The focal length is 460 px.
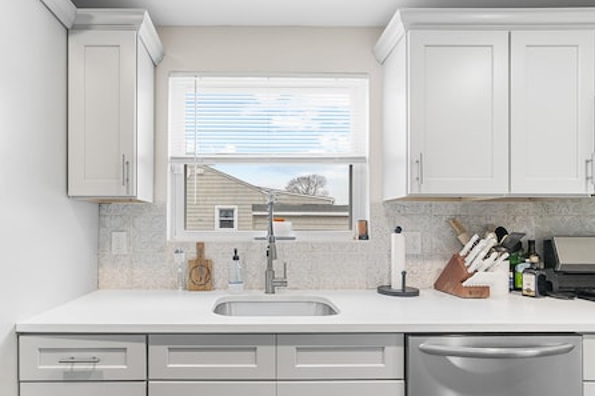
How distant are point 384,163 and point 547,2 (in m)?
1.05

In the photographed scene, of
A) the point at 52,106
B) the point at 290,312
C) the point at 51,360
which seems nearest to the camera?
the point at 51,360

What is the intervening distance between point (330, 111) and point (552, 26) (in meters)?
1.02

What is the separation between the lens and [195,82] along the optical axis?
7.87 feet

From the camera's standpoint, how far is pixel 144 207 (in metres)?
2.30

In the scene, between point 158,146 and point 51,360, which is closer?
point 51,360

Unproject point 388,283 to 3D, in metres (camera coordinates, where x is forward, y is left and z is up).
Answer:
(2.42, -0.47, -0.45)

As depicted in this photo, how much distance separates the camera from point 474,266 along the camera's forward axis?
7.17 ft

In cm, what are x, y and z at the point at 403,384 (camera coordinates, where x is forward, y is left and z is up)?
(160, -36, -65)

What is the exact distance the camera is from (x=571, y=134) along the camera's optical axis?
211 cm

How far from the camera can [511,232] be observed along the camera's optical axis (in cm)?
246

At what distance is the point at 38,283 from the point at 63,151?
585 millimetres

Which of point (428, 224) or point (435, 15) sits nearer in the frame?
point (435, 15)

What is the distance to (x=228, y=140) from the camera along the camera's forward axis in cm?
243

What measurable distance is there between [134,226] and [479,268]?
1.68 metres

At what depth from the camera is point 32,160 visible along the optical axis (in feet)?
5.16

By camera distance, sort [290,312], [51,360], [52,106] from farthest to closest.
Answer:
[290,312]
[52,106]
[51,360]

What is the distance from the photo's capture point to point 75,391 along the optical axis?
1.45 metres

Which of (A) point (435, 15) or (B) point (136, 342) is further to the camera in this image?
(A) point (435, 15)

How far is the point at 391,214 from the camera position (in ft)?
8.02

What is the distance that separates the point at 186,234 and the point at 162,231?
142 millimetres

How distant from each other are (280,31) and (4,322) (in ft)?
6.07

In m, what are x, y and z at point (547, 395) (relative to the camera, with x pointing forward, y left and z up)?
(1.62, -0.84, -0.67)
